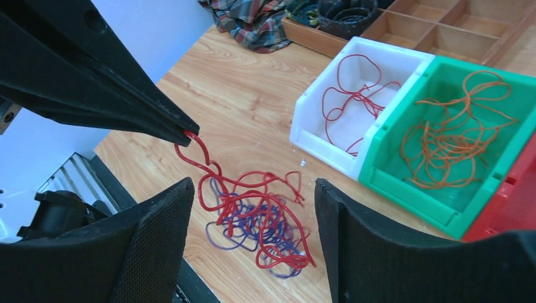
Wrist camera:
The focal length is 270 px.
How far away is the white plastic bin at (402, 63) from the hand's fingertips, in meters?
Close to 0.327 m.
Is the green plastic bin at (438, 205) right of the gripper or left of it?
The green plastic bin at (438, 205)? right.
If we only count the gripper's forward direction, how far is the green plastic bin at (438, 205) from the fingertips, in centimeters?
5.8 cm or so.
